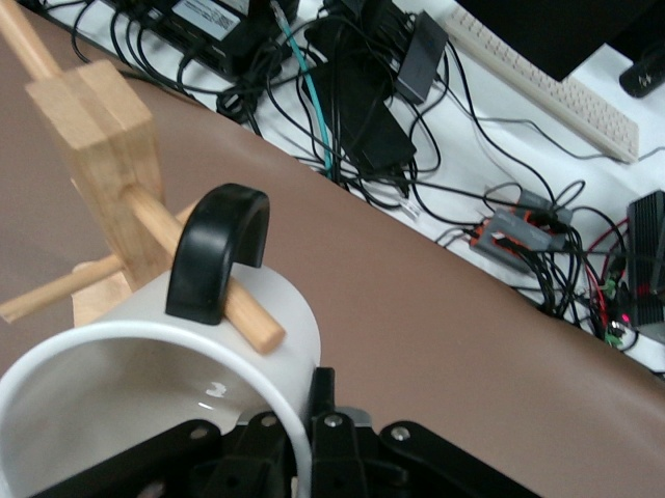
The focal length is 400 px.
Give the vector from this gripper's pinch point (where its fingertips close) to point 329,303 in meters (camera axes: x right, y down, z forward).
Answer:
(0.003, -0.002, 0.319)

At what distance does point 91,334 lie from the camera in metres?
0.11

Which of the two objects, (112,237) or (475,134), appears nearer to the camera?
(112,237)

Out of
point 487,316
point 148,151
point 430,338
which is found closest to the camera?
point 148,151

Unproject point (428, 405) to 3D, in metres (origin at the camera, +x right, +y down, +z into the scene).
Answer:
(0.110, 0.180, 0.474)

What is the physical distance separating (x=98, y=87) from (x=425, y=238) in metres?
0.48

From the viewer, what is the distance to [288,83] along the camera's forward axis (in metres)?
0.59

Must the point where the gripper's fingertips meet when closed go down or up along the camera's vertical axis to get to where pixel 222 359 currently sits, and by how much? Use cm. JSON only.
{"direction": "up", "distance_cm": 3.2}

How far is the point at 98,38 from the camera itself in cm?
52.0

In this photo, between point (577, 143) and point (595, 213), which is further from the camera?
point (577, 143)

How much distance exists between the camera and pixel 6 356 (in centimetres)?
37.1

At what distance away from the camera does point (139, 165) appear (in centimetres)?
13.4

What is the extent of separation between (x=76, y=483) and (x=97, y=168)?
0.09m

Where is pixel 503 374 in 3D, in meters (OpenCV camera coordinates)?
(0.217, 0.157, 0.519)

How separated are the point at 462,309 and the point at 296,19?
0.51 m

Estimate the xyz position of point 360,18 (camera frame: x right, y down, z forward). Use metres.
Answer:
(0.036, -0.352, 0.597)

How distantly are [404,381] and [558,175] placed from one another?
0.47 metres

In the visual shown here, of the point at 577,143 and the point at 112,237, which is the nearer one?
the point at 112,237

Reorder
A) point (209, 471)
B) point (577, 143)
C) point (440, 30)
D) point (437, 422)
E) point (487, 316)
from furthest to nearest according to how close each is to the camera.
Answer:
point (577, 143) → point (440, 30) → point (487, 316) → point (437, 422) → point (209, 471)

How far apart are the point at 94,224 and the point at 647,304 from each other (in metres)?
0.74

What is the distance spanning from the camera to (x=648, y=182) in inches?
29.91

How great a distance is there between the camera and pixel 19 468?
0.407 feet

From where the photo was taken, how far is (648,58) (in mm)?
796

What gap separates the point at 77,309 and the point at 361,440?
38.1 centimetres

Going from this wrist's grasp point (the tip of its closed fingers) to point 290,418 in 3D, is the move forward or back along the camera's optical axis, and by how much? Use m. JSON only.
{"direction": "back", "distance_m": 0.051}

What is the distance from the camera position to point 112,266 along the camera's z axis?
8.37 inches

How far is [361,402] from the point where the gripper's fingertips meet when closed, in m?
0.31
